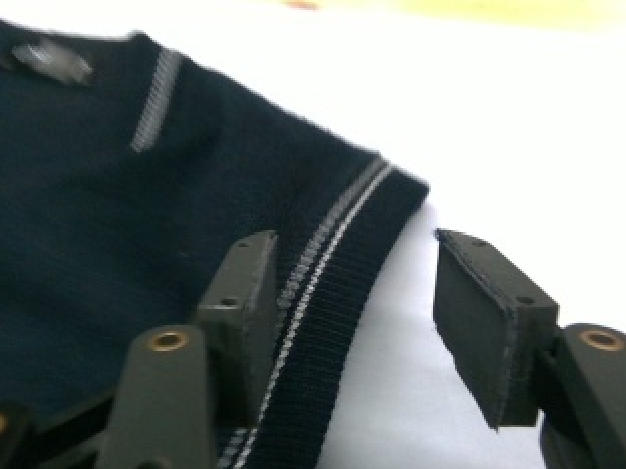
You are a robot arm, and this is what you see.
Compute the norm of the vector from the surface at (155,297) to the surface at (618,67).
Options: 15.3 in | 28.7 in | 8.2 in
8.2 in
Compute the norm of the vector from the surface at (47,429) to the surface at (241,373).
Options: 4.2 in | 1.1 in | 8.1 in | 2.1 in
1.1 in
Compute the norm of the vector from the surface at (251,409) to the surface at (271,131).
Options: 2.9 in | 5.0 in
5.0 in
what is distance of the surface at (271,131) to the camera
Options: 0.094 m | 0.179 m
0.179 m
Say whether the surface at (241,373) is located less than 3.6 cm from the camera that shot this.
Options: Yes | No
No
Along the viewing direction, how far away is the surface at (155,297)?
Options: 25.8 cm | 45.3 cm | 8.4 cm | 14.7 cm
14.7 cm
